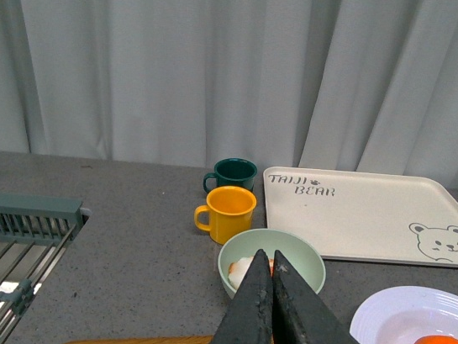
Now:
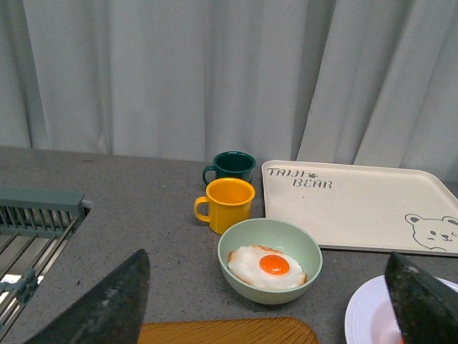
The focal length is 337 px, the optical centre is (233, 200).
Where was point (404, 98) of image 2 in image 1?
[409, 105]
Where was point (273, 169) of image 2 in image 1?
[275, 176]
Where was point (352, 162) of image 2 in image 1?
[355, 169]
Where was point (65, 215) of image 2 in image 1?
[63, 223]
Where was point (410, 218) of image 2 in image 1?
[414, 227]
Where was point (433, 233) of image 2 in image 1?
[438, 243]
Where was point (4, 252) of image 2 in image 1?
[1, 260]
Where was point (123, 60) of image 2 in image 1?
[123, 65]
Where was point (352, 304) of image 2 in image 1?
[357, 318]
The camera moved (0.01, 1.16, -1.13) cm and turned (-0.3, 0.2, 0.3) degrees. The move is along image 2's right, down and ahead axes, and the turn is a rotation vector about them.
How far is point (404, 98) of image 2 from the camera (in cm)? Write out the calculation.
Same point in image 1: (409, 105)
Lens distortion: small
With the camera's turn undone = (409, 105) rotated by (0.3, -0.2, -0.3) degrees = (407, 102)
Disparity in y = 102 - 98 = 4 px, too small to triangulate
Depth ≈ 64.3 cm
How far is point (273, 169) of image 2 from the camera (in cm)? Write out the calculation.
Same point in image 1: (275, 176)
Lens distortion: small
With the camera's turn undone = (275, 176) rotated by (0.3, -0.2, -0.3) degrees = (274, 174)
Disparity in y = 174 - 169 = 5 px, too small to triangulate
Depth ≈ 73.4 cm
